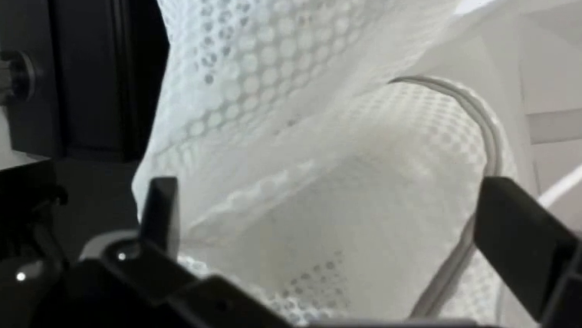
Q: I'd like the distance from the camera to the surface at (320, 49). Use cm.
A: It's about 18.7cm away.
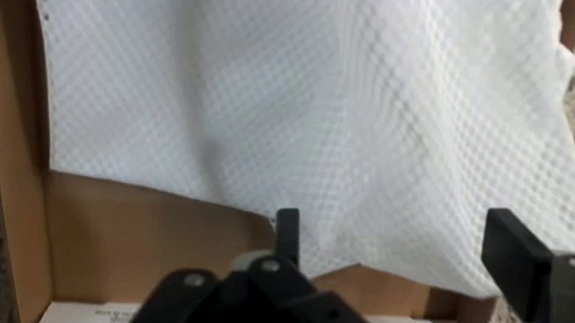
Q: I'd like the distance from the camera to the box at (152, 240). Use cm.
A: It's about 34.8cm away.
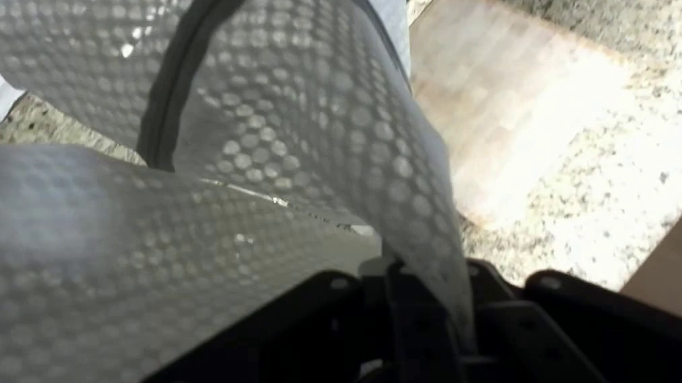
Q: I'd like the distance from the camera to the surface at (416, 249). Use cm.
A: It's about 11.9cm away.
